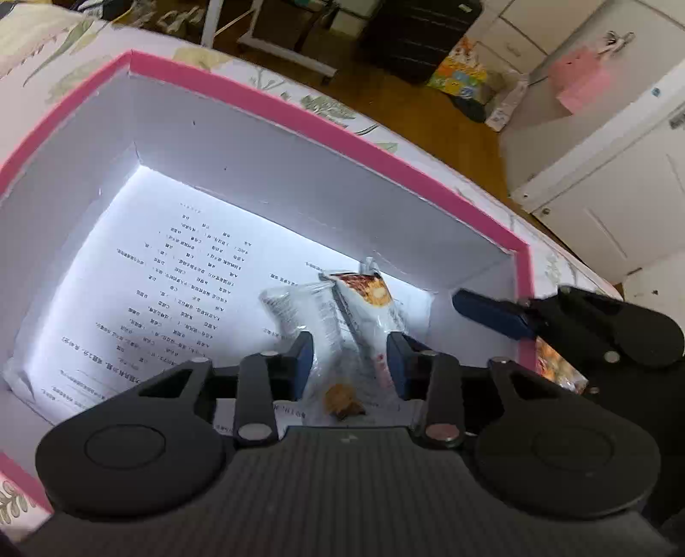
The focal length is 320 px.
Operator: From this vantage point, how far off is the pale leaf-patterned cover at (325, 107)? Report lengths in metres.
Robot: about 0.321 metres
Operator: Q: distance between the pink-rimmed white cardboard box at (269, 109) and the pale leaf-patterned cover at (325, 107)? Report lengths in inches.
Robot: about 7.9 inches
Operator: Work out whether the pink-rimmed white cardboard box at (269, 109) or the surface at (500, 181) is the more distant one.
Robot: the surface at (500, 181)
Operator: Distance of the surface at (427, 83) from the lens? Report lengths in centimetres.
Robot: about 133.3 centimetres
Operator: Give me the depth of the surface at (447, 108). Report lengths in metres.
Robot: about 1.319 metres
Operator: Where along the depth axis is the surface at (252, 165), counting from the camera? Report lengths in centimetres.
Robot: about 18.1 centimetres
